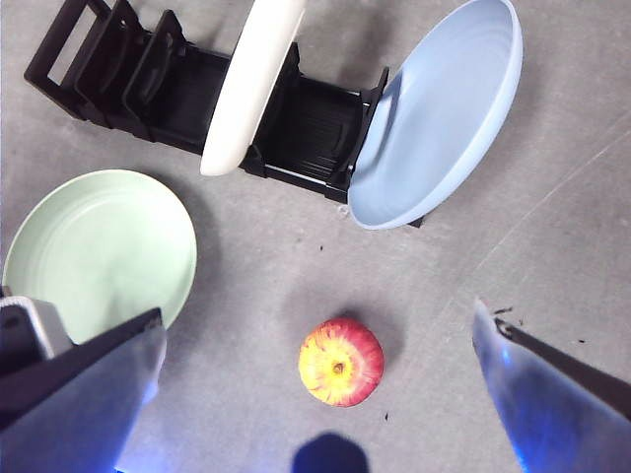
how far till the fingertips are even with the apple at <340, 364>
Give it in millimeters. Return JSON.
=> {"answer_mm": 179}
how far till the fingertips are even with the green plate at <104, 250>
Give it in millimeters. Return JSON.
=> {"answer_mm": 304}
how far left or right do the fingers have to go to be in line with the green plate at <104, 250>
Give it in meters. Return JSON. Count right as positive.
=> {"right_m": -0.223}
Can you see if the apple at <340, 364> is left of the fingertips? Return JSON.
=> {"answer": false}
